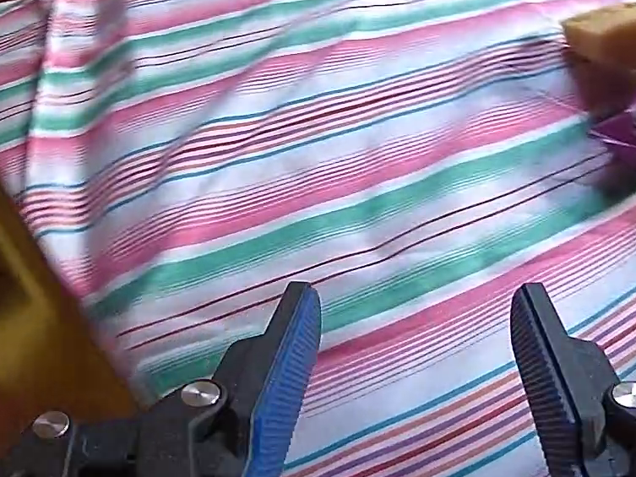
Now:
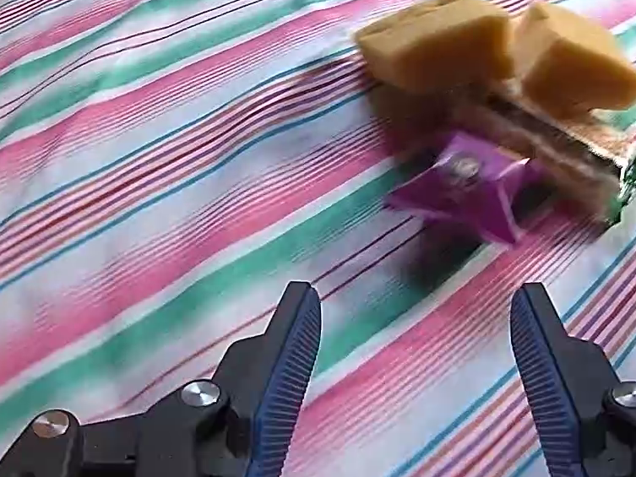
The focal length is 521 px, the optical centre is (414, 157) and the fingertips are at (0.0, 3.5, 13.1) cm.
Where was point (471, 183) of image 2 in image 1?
out of view
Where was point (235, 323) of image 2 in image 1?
[472, 201]
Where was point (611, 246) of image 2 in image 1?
out of view
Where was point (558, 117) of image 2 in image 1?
out of view
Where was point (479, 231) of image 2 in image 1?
out of view
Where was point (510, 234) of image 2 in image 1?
out of view
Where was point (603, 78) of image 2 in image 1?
out of view
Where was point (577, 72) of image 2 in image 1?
out of view
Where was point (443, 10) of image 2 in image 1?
[630, 10]
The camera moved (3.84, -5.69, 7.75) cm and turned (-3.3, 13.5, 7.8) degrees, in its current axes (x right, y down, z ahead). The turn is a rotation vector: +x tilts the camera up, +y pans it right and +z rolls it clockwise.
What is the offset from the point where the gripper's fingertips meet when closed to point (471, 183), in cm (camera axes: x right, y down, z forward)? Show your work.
Match in image 1: out of view, so can't triangulate
Depth ≈ 21.0 cm
Right of the camera = (x - centre x) · depth / focal length = (471 - 414) · 21.0 / 521 = 2.3 cm
Down from the camera = (y - centre y) · depth / focal length = (183 - 157) · 21.0 / 521 = 1.0 cm
From the fingertips = (right, down, depth) - fingertips = (2.3, 1.0, 21.0) - (0.0, 3.5, 13.1) = (2.3, -2.5, 7.9) cm
Would closing now pinch that exact spot? no
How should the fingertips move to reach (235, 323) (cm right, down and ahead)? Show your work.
Match in image 1: (472, 201)
Lens distortion: too large to triangulate
Depth ≈ 18.6 cm
Right of the camera ≈ -6.9 cm
Down from the camera ≈ 6.4 cm
From the fingertips = (right, down, depth) - fingertips = (-6.9, 6.4, 18.6) - (0.0, 3.5, 13.1) = (-6.9, 2.9, 5.5) cm
Would closing now pinch that exact spot? no
